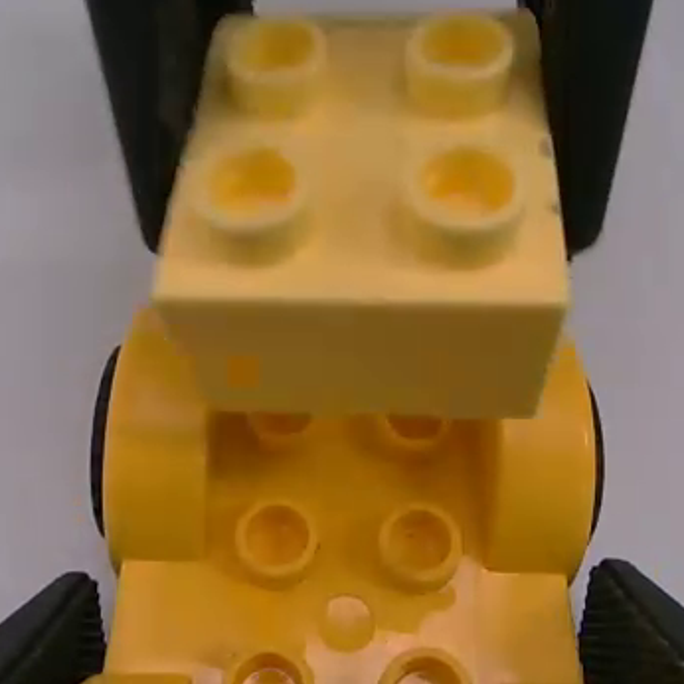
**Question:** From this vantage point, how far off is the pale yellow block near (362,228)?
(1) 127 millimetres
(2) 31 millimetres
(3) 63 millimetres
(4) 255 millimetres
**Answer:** (3)

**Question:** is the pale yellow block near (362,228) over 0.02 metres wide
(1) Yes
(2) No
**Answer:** (1)

